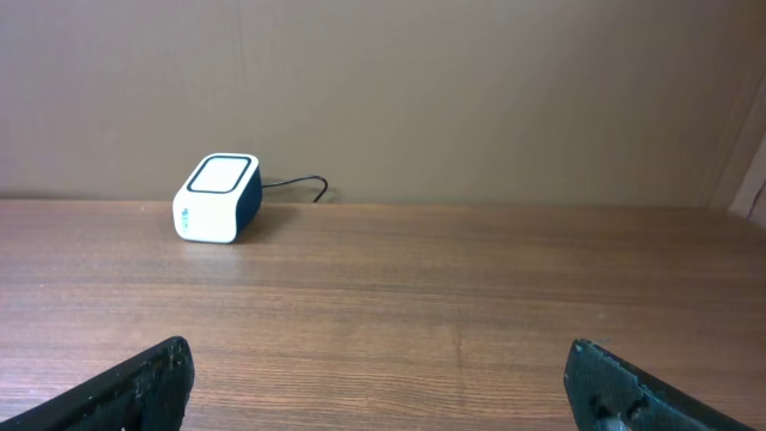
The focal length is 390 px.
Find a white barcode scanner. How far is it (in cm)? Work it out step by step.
Location: (217, 202)
Opposite edges: (175, 198), (261, 198)
Span in pixels = 261 − 175 = 86 px
True span ≈ 11.3 cm
Depth = focal length × true span ÷ span in pixels = 390 × 11.3 ÷ 86 = 51.2 cm
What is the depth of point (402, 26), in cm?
53.3
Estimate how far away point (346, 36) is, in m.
0.542
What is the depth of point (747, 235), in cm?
53.8
